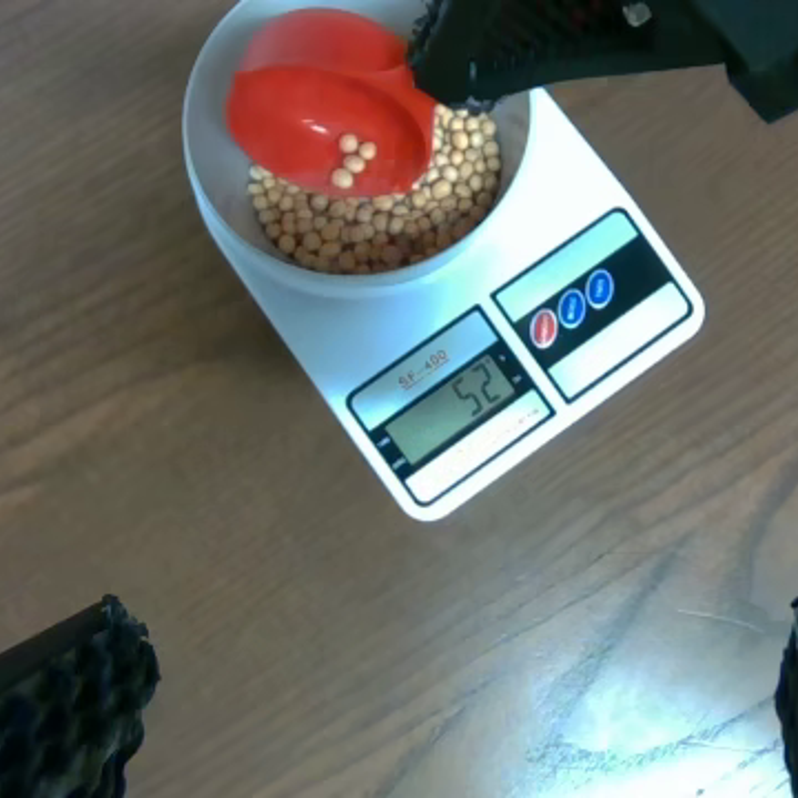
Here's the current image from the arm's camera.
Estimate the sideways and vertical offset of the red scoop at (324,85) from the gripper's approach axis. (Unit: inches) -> Left 1.7 in; up 2.4 in.
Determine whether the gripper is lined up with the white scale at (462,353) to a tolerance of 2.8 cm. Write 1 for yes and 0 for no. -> 0
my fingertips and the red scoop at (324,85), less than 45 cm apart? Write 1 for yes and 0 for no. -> 1
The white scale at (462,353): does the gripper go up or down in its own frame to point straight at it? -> Down.
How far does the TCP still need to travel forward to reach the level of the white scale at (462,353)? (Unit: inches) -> 7.9 in.
